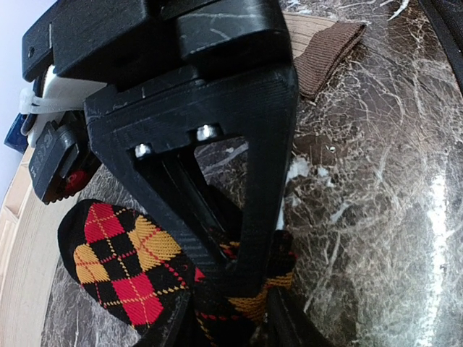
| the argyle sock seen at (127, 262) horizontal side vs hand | Left |
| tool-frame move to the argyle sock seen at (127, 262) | Left: 0.065 m, down: 0.023 m, forward: 0.046 m |
